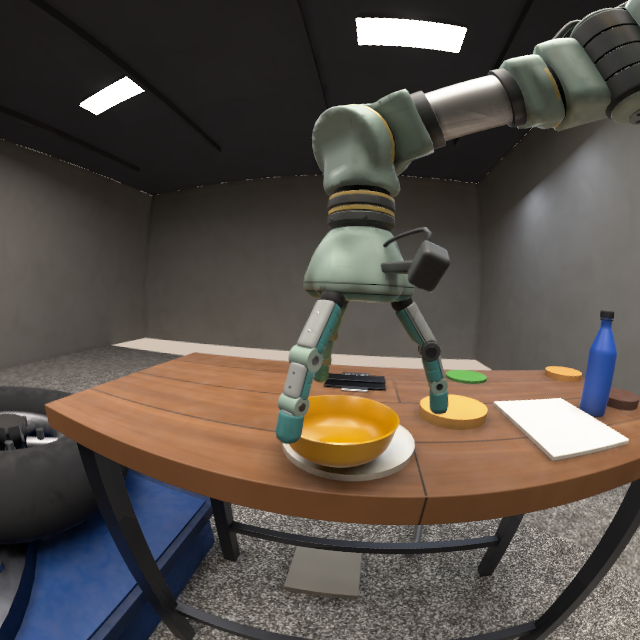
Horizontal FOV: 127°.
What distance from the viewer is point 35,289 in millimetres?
2680

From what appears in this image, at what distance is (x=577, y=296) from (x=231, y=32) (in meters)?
3.624

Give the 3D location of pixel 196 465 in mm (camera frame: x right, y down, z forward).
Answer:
(-128, 151, 255)

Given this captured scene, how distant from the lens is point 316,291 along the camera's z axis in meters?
0.233

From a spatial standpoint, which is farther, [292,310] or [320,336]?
[292,310]

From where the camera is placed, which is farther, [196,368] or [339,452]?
[196,368]

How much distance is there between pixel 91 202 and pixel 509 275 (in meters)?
6.529

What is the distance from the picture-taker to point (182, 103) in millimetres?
2253

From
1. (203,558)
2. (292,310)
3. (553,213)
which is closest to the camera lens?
(203,558)

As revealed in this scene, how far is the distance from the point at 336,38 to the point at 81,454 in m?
2.754

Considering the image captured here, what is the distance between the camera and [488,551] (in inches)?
26.11

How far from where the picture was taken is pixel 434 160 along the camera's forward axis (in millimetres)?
3581

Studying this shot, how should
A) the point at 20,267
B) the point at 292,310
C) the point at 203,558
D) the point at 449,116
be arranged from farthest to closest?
the point at 292,310 > the point at 20,267 > the point at 203,558 > the point at 449,116

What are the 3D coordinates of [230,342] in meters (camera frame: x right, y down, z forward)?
(-1.610, 0.405, 5.024)

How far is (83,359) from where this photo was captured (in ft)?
10.549

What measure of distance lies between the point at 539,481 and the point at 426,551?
74.7 cm

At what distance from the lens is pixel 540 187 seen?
2278mm

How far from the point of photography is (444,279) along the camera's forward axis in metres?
4.368

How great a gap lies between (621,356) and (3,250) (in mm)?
6462

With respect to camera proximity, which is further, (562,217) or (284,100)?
(284,100)

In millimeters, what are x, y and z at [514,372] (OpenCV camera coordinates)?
(511, 138, 633)

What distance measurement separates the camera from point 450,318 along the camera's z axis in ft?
14.449

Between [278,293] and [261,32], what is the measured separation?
3.845 meters
